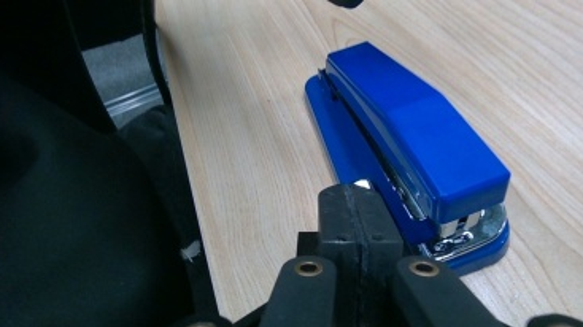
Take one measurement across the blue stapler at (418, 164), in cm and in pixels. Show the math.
True size ~ 12.6 cm
Opposite edges: (320, 71), (506, 246)
Size in pixels = sqrt((506 - 320)**2 + (246 - 71)**2) = 255 px
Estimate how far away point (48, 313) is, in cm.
14.8
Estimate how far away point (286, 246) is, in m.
0.16
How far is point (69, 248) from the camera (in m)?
0.17
